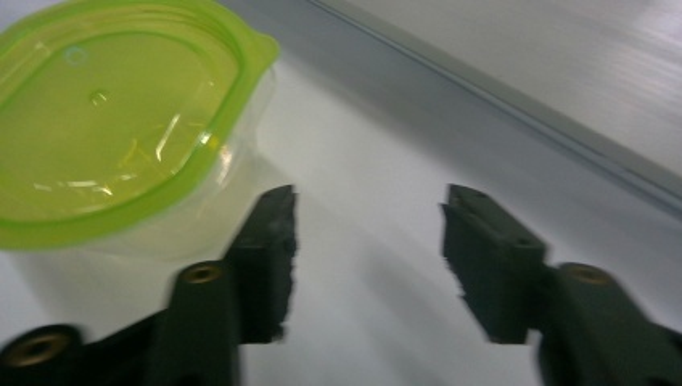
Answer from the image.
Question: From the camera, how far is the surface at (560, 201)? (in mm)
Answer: 150 millimeters.

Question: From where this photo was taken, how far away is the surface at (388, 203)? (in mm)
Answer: 155 millimeters.

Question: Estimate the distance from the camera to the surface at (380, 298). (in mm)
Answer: 136 millimeters.

